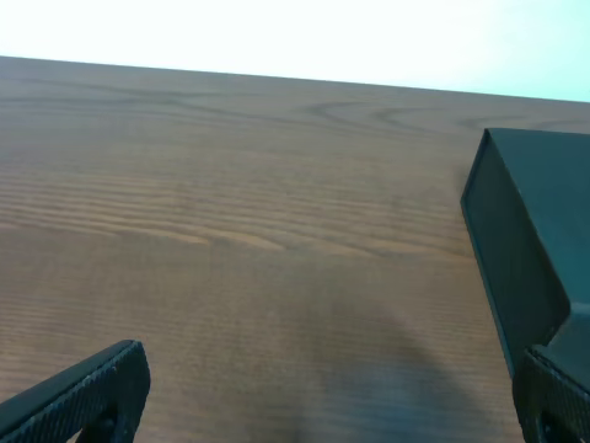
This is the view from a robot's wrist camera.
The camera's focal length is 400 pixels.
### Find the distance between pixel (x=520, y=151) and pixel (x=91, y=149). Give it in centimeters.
I'd say 41 cm.

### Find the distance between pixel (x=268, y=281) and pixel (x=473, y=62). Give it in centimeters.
I'd say 47 cm.

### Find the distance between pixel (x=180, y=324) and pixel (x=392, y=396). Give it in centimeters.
I'd say 15 cm.

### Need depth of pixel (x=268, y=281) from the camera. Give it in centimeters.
It's roughly 30 cm from the lens.

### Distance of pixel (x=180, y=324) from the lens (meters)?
That's 0.27 m.

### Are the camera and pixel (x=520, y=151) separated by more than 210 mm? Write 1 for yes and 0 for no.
1

